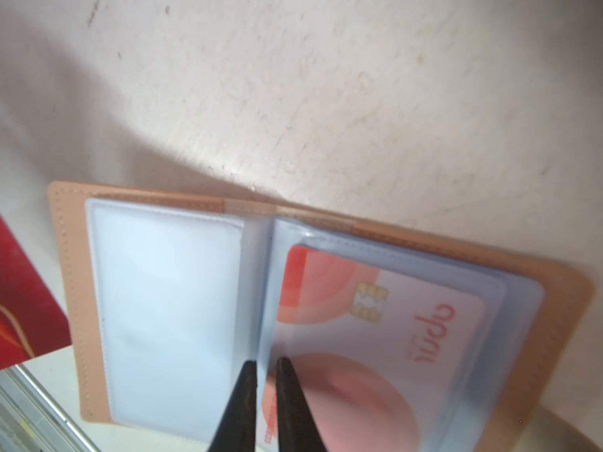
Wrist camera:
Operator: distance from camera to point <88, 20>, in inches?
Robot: Seen from the camera, point <88, 20> lies at a depth of 3.4 in.
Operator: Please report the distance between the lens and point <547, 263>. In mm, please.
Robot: Point <547, 263> lies at roughly 79 mm from the camera.
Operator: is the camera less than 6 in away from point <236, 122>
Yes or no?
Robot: Yes
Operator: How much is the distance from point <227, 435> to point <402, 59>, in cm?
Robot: From point <227, 435> to point <402, 59> it is 9.6 cm.
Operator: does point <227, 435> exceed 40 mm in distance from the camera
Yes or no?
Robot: Yes
